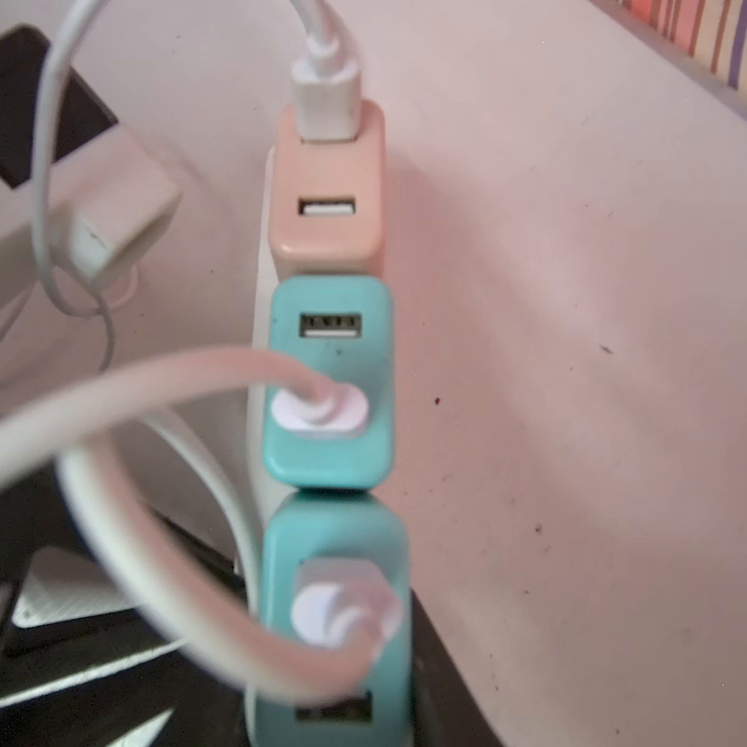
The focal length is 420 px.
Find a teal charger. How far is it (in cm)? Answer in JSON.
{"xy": [331, 312], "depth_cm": 8.6}
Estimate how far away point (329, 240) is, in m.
0.091
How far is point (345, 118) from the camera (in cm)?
9.4
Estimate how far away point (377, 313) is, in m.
0.086
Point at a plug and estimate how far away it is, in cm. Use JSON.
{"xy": [327, 177], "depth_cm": 9.6}
